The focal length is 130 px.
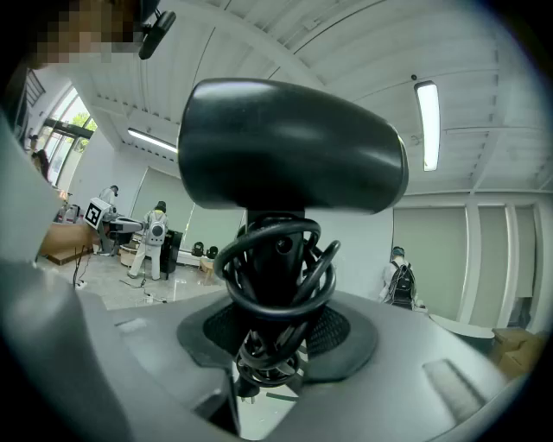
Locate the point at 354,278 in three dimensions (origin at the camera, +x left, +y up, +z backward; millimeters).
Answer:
(-1755, -1273, -2517)

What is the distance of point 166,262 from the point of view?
8.548ft

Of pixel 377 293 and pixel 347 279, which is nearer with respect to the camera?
pixel 377 293

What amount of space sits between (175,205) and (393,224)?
590.5 centimetres

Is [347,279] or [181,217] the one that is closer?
[347,279]

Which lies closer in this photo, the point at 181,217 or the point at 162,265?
the point at 162,265

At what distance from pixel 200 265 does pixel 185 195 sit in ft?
7.59

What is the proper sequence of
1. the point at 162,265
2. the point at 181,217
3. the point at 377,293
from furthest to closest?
the point at 181,217
the point at 162,265
the point at 377,293

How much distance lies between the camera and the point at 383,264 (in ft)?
7.12

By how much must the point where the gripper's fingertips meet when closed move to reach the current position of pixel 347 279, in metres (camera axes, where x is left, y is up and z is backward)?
(-1.646, -1.271, -2.511)

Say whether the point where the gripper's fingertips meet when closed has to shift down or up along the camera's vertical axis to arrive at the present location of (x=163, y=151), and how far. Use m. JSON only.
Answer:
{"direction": "up", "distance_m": 1.987}

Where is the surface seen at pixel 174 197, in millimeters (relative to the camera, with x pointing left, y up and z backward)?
(3245, 781, -3535)

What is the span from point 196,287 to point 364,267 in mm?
3803

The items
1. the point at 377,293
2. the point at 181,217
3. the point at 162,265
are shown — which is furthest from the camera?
the point at 181,217

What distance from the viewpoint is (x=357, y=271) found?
99.34 inches

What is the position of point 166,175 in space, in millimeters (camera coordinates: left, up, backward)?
(3504, 1468, -3307)

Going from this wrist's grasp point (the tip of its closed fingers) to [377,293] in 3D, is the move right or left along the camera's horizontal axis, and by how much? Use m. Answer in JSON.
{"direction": "right", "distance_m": 2.071}

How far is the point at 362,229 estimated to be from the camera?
271.2cm

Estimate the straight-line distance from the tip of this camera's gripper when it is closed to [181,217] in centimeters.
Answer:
472.4

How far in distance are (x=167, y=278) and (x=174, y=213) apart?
2.11 meters

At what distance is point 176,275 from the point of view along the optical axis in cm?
271.4

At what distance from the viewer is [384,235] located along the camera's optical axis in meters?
2.32

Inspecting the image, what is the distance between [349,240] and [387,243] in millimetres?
864

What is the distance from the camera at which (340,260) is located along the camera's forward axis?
113.49 inches

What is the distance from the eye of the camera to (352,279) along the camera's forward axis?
8.320 ft

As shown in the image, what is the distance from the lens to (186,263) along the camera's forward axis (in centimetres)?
360.6

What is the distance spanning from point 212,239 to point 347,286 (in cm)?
438.5
